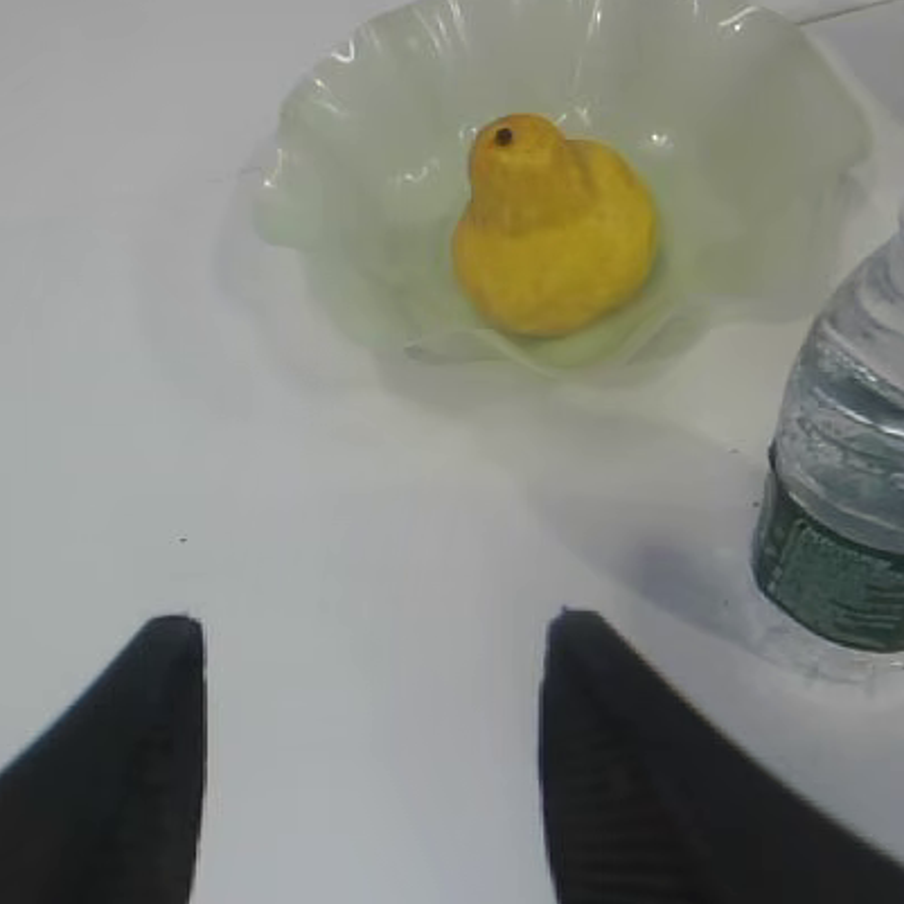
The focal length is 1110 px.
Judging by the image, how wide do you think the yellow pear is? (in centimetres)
A grasp on the yellow pear requires a jaw opening of about 6.9 centimeters.

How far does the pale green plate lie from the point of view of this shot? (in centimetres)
By my estimate, the pale green plate is 46.5 centimeters from the camera.

